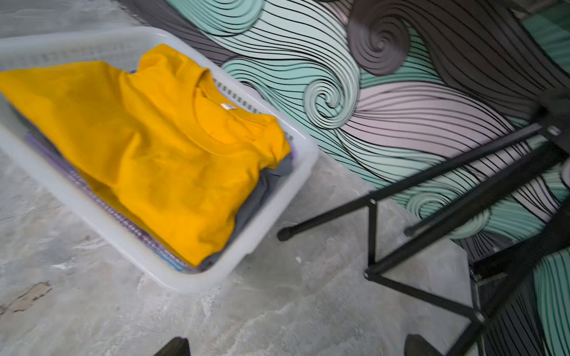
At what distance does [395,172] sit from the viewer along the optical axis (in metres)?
0.52

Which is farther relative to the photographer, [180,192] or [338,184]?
[338,184]

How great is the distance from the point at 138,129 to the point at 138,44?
0.602ft

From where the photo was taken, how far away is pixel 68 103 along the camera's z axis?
9.99 inches

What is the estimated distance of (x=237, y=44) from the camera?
1.734 ft

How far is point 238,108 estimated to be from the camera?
38.7 cm

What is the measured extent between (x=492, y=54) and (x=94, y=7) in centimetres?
75.9

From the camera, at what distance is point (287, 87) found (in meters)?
0.53

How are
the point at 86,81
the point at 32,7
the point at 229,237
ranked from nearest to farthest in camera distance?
the point at 229,237
the point at 86,81
the point at 32,7

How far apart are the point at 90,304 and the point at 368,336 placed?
0.34 m

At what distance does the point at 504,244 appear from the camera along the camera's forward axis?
0.47 m

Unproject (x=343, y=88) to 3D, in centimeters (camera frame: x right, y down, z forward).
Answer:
(12.2, -17.3, 47.9)

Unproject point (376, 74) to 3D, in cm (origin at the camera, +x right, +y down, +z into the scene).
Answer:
(17.5, -18.4, 43.6)

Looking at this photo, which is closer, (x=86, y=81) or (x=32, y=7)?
(x=86, y=81)

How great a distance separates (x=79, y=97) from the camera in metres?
0.27

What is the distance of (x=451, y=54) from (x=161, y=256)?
483mm

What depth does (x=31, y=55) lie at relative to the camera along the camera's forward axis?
0.922ft

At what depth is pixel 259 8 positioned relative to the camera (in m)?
0.47

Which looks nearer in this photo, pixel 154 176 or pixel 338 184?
pixel 154 176

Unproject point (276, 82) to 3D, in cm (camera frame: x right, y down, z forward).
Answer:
(-1.8, -20.6, 53.6)

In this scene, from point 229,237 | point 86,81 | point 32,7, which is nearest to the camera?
point 229,237

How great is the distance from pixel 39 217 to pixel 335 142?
0.50m

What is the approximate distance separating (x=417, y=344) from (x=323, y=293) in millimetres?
278
